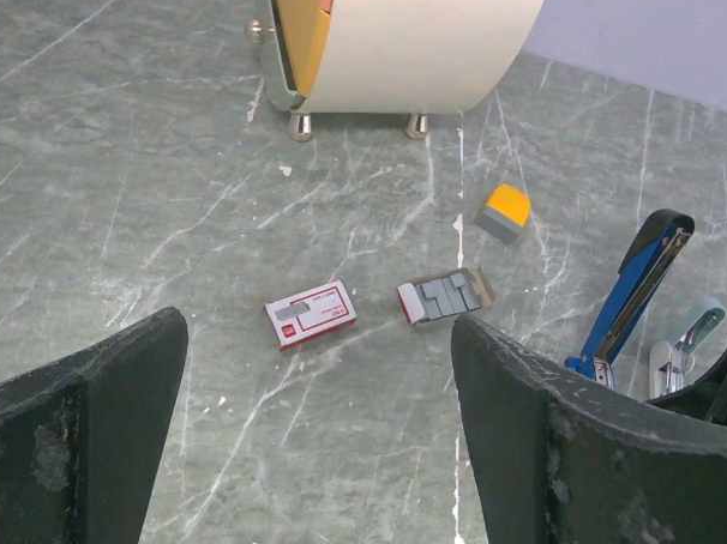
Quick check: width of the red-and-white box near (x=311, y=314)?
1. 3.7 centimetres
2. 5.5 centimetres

1. 3.7 centimetres

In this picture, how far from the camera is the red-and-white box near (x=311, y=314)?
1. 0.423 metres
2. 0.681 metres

1. 0.423 metres

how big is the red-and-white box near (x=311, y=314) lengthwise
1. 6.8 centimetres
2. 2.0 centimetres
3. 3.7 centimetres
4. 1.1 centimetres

1. 6.8 centimetres

